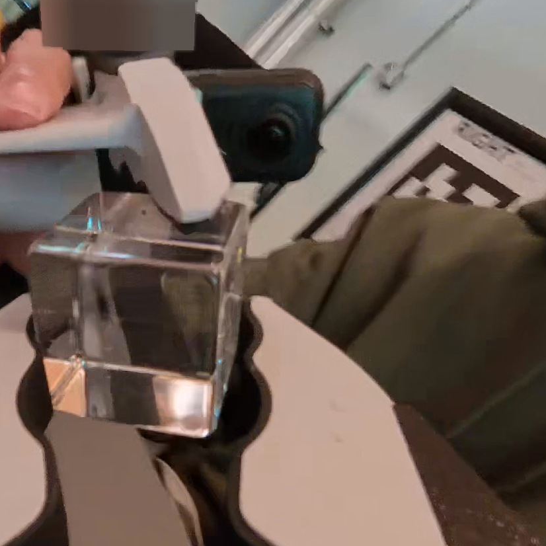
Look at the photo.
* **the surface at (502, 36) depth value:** 345.8 cm
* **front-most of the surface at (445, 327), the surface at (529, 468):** The surface at (529, 468)
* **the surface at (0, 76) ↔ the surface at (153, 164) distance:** 5.3 cm
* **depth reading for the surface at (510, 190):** 82.3 cm
